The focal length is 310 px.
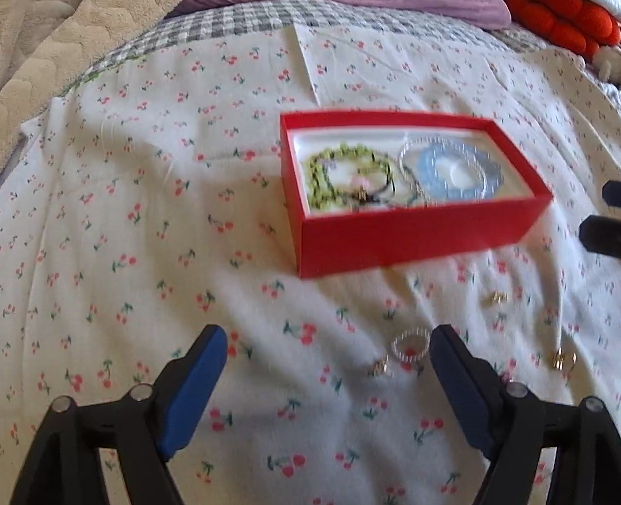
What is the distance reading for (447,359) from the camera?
0.092 metres

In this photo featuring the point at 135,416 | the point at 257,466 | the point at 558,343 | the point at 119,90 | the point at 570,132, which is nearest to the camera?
the point at 135,416

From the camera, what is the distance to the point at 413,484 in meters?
0.119

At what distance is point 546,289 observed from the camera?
17.6cm

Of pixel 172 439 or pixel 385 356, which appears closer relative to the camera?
pixel 172 439

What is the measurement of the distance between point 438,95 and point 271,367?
31.9cm

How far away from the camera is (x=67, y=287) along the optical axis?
171 mm

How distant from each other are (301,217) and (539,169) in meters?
0.278

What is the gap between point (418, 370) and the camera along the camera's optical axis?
0.155m

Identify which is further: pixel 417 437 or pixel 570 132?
pixel 570 132

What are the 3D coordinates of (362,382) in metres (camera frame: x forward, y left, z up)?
(0.152, -0.027, -0.070)

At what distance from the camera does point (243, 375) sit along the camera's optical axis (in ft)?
0.485

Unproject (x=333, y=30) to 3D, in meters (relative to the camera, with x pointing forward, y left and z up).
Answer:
(0.302, -0.024, 0.271)

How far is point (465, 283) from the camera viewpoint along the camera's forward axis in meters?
0.181

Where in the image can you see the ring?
[409, 345]

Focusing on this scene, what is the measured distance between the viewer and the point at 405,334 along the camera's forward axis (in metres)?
0.165

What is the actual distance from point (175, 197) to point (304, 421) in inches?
6.31

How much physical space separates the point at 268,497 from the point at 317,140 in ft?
0.690
